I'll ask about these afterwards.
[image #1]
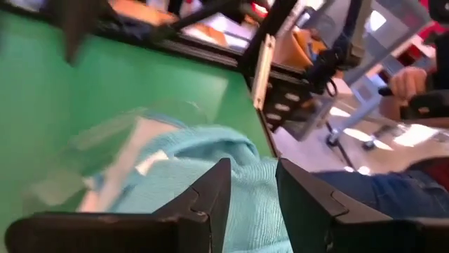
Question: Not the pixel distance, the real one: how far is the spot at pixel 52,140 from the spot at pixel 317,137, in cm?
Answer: Around 212.6 cm

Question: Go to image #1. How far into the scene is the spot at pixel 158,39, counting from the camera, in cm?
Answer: Around 44.4 cm

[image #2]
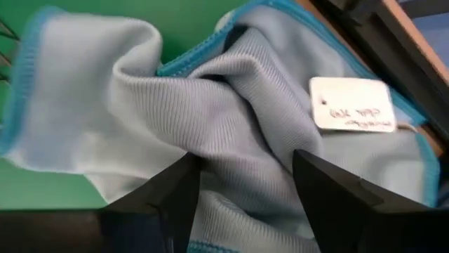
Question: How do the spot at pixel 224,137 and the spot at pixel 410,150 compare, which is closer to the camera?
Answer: The spot at pixel 224,137

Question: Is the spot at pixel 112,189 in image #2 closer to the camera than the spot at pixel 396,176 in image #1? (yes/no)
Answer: Yes

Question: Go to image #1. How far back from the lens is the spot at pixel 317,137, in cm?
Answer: Around 211.5 cm

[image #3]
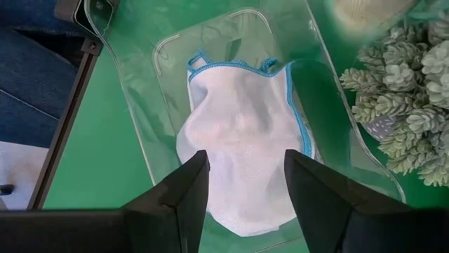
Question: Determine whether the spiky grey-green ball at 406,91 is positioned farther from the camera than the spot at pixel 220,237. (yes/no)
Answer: No

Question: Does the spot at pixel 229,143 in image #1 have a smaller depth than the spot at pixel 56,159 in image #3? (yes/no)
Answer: Yes

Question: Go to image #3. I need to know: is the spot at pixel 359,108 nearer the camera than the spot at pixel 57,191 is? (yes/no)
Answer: Yes

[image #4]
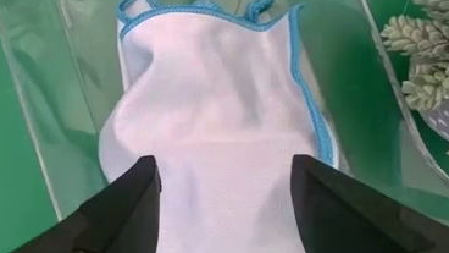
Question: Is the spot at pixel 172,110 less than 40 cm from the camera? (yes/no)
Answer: Yes

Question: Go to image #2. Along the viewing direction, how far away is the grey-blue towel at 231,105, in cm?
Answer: Around 10.7 cm

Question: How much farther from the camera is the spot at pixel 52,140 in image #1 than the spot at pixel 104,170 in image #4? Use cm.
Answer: 5.3 cm

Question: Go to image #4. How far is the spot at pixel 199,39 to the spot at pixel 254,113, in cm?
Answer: Around 5.1 cm

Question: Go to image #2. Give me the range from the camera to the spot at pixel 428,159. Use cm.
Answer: Around 12.0 cm

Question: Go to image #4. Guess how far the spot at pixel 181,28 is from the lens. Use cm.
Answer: Around 21.3 cm

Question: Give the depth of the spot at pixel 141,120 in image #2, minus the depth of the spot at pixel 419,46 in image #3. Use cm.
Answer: -5.3 cm

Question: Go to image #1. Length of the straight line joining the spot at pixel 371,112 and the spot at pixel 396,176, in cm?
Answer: Around 163.9 cm

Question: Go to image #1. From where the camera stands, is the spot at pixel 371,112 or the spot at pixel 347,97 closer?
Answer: The spot at pixel 347,97

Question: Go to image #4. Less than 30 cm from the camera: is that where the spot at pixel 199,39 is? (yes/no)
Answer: Yes

